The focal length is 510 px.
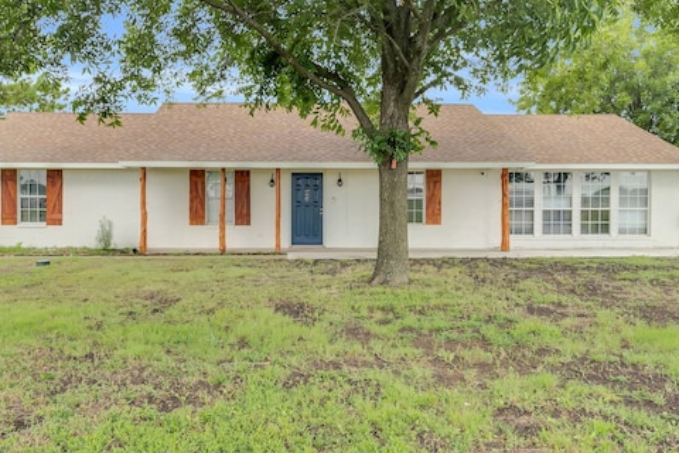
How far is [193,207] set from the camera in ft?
44.9

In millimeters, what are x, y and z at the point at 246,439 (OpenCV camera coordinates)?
(-619, 1410, 3385)

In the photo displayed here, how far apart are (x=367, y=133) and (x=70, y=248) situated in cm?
939

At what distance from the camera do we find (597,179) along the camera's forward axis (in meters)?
14.7

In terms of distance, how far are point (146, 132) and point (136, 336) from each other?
34.4ft

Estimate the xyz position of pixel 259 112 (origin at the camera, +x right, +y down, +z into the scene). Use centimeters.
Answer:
(-258, -366, 1613)

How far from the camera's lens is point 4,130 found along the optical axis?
14.5 meters

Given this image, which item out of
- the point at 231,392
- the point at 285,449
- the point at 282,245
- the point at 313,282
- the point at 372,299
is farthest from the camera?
the point at 282,245

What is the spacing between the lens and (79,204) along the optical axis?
44.4 ft

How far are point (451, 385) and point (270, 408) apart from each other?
1.59 meters

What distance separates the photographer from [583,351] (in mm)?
5409

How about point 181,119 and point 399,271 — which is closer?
point 399,271

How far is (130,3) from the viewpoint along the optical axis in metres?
8.98

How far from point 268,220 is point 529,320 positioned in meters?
8.61

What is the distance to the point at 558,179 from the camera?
48.3 ft

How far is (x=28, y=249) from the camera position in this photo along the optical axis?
13.2 metres

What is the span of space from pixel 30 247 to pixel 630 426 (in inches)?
559

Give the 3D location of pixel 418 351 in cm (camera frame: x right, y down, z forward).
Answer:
(80, 128, 532)

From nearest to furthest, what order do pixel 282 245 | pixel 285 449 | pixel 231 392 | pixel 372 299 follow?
pixel 285 449, pixel 231 392, pixel 372 299, pixel 282 245

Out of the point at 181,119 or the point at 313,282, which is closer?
the point at 313,282

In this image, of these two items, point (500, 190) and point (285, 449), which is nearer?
point (285, 449)

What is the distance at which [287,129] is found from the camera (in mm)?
15175

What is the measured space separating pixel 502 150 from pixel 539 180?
1.47 meters
